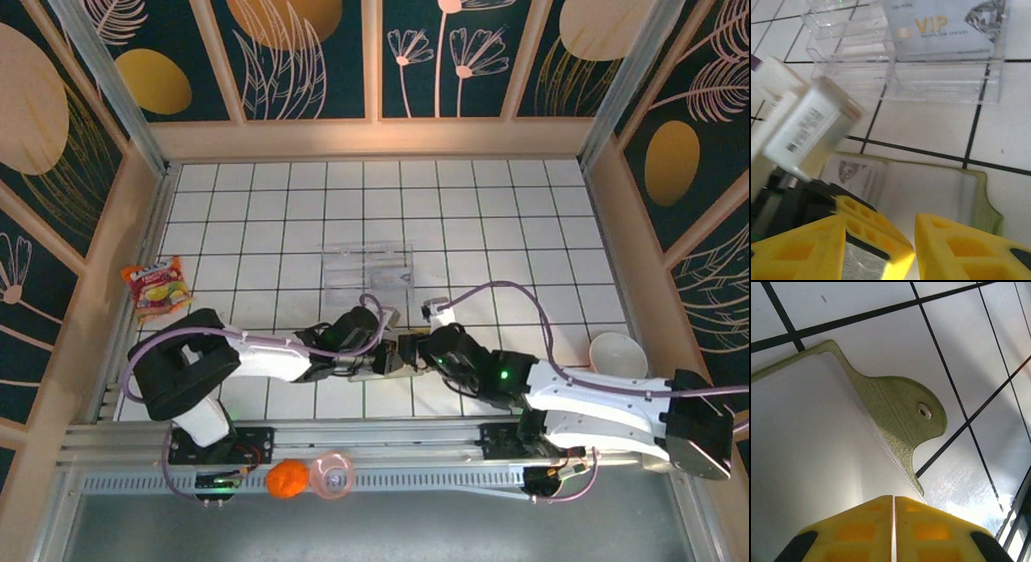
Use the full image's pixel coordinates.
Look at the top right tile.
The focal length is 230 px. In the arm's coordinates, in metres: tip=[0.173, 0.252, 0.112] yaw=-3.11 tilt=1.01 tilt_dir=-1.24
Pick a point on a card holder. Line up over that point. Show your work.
Card holder: pixel (980, 205)
Going straight down, the gripper lands at: (936, 242)
Error right in the image ≈ 0.036 m
Error up in the image ≈ 0.023 m
Image right, in the arm's axes = (cos(yaw), sin(yaw)) = (cos(-3.11), sin(-3.11)) = (-1.000, -0.032)
Image up, in the arm's axes = (-sin(yaw), cos(yaw)) = (0.032, -1.000)
Move = error right × image right + error up × image up = 0.036 × (-1.000, -0.032) + 0.023 × (0.032, -1.000) = (-0.035, -0.024) m
Target = tip + move = (0.173, 0.252) + (-0.035, -0.024) = (0.138, 0.228) m
Distance to move = √((-0.035)² + (-0.024)²) = 0.042 m
Lined up to begin with (within 0.02 m)? 0.042 ≥ 0.02, so no
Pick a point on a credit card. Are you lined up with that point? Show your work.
Credit card: pixel (853, 174)
Going straight down, the gripper lands at: (936, 242)
Error right in the image ≈ -0.069 m
Error up in the image ≈ 0.063 m
Image right, in the arm's axes = (cos(yaw), sin(yaw)) = (cos(-3.11), sin(-3.11)) = (-1.000, -0.032)
Image up, in the arm's axes = (-sin(yaw), cos(yaw)) = (0.032, -1.000)
Move = error right × image right + error up × image up = -0.069 × (-1.000, -0.032) + 0.063 × (0.032, -1.000) = (0.071, -0.061) m
Target = tip + move = (0.173, 0.252) + (0.071, -0.061) = (0.244, 0.191) m
Distance to move = √(0.071² + (-0.061)²) = 0.094 m
Lined up (within 0.02 m)? 0.094 ≥ 0.02, so no
